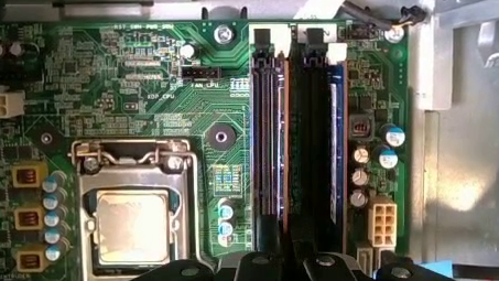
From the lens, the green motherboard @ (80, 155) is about 7.2 in away.
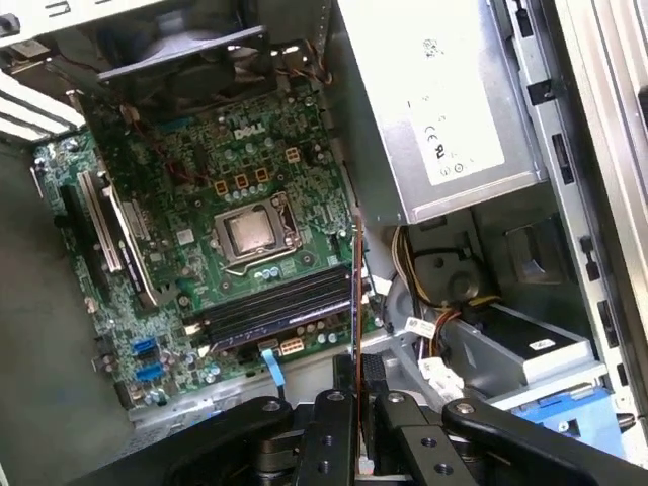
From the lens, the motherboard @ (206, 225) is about 13.7 in away.
